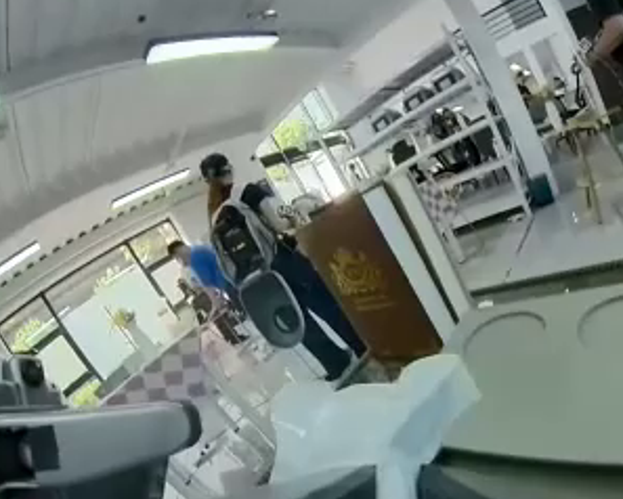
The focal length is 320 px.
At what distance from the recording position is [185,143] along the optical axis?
177.28 inches

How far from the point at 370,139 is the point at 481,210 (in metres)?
1.55

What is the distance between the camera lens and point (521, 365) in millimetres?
191

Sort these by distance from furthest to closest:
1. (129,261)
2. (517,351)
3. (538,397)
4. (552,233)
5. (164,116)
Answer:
1. (129,261)
2. (164,116)
3. (552,233)
4. (517,351)
5. (538,397)

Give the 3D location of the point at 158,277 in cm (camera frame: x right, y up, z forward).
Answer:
(-264.8, -41.4, 552.9)

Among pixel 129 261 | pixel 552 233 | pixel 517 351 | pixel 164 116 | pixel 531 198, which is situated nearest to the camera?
pixel 517 351

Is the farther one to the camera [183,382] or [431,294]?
[183,382]

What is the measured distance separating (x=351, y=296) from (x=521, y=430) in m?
0.30

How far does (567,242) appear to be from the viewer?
167.8cm

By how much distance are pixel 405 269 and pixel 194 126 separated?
177.84 inches

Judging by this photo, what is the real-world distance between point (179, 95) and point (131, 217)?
2837 millimetres

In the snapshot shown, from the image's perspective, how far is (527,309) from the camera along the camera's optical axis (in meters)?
0.25

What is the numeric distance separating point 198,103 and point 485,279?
3648 millimetres

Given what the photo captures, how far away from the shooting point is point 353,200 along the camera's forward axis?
335mm

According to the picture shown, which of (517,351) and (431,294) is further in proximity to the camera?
(431,294)

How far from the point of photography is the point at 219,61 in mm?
3191

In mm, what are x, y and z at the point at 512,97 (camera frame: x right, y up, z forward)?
(1872, 1624, 2670)

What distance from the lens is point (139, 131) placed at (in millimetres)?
3581

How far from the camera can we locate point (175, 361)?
1.44 m

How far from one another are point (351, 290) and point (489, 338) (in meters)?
0.20

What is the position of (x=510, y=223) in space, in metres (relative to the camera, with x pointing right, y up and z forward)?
(1.858, 0.320, 2.641)

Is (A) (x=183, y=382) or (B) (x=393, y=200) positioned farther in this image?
(A) (x=183, y=382)

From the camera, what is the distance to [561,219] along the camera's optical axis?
206.6 centimetres
